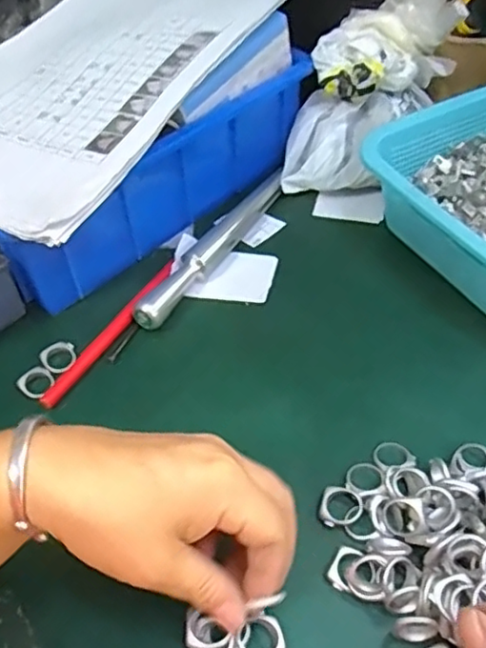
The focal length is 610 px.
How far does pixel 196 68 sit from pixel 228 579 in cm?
32.6

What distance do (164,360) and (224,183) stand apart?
17.4 cm

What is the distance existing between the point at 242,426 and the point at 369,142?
22.2cm

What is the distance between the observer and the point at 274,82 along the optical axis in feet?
1.584

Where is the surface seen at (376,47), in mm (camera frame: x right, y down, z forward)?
(101, -209, 482)

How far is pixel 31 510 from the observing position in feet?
0.766

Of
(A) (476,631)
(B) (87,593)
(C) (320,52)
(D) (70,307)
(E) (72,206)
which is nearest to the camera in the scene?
(A) (476,631)

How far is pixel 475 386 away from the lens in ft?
1.262

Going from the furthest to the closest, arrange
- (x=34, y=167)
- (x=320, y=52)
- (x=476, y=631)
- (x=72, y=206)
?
(x=320, y=52) → (x=34, y=167) → (x=72, y=206) → (x=476, y=631)

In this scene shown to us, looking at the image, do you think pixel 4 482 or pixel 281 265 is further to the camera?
pixel 281 265

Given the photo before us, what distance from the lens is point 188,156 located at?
449 mm

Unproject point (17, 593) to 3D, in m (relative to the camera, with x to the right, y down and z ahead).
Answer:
(-0.114, 0.136, 0.299)

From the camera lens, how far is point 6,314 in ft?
1.380

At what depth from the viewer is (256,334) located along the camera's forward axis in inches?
16.47

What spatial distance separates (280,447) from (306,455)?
0.016 metres

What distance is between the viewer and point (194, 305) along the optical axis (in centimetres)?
43.8

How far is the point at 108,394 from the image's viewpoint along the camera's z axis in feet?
1.257

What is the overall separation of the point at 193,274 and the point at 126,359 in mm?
80

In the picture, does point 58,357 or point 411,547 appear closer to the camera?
point 411,547

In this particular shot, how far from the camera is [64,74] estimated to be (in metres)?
0.467

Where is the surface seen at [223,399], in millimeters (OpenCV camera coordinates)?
(-12, 48, 383)

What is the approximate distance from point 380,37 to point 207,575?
41.8 centimetres

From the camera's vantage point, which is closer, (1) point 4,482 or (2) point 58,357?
(1) point 4,482
